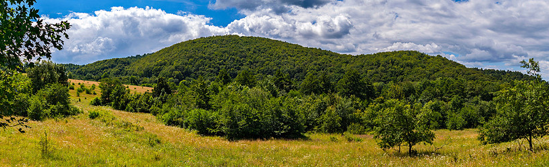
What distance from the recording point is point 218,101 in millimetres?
39996

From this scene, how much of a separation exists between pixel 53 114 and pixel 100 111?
664cm

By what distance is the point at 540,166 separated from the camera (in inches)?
421

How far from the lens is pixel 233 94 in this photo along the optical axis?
39.4 metres

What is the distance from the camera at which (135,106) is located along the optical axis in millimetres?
51823

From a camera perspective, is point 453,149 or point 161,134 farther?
point 161,134

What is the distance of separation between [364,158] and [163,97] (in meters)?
54.8

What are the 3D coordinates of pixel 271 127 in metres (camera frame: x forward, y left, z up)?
(31.22, 0.45, -5.33)

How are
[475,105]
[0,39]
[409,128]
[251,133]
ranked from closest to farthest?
1. [0,39]
2. [409,128]
3. [251,133]
4. [475,105]

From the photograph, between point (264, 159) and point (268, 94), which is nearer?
point (264, 159)

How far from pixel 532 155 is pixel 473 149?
6.21 m

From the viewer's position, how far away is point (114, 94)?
54.7m

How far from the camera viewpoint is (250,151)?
1904 centimetres

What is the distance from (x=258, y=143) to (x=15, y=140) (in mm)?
17253

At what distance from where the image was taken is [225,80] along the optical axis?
231 feet

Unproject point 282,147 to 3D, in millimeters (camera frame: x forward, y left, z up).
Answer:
(21895, -598, -5451)

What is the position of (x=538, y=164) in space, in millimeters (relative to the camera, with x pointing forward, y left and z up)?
(10860, -10457, -3243)

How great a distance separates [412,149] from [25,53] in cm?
2400

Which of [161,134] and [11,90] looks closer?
[11,90]

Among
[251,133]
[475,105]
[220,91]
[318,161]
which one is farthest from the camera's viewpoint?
[475,105]

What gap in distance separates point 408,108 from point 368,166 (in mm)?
6792

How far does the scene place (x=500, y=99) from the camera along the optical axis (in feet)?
54.8

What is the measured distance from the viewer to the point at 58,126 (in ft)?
65.4
